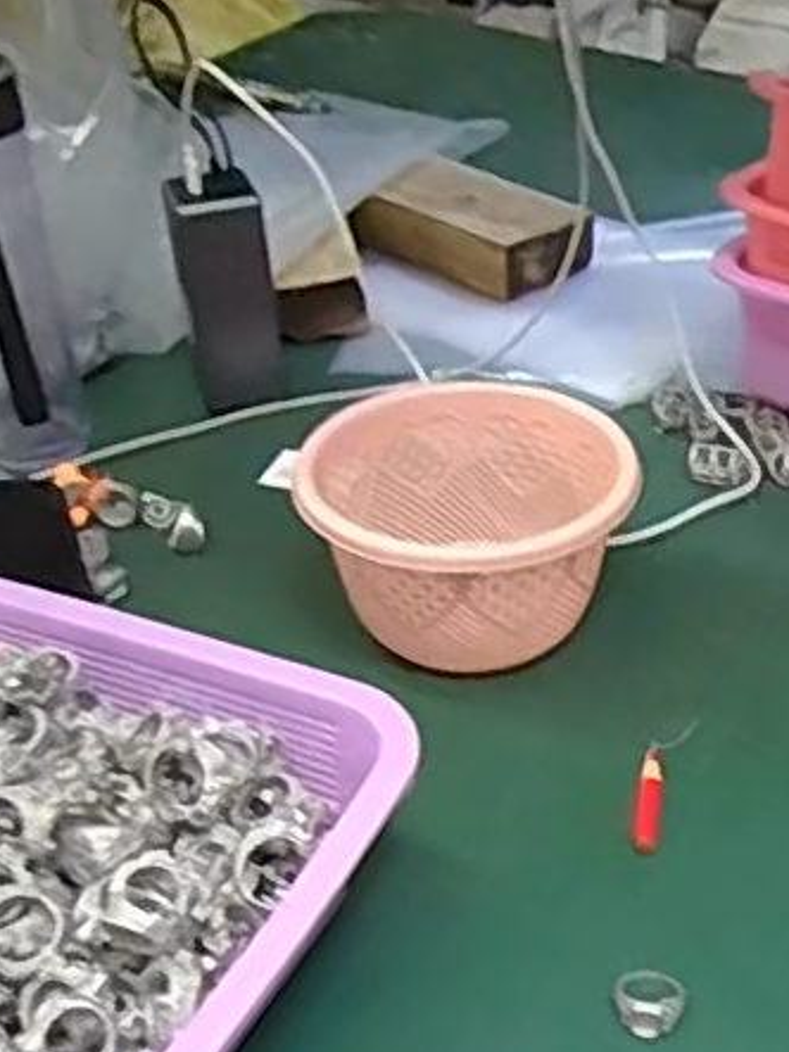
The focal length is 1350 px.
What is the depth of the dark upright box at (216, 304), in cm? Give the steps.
Edge pixels: (208, 169), (250, 406)
True size ≈ 14.0 cm
Size in pixels = √((250 − 208)² + (406 − 169)²) = 241 px
Distance from the camera = focal length × true size ÷ size in pixels = 1350 × 14.0 ÷ 241 = 78.4 cm
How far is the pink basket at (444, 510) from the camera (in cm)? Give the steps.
Edge pixels: (288, 492), (641, 492)
True size ≈ 16.3 cm
Size in pixels = 641 − 288 = 353 px
Distance from the camera = focal length × true size ÷ size in pixels = 1350 × 16.3 ÷ 353 = 62.3 cm
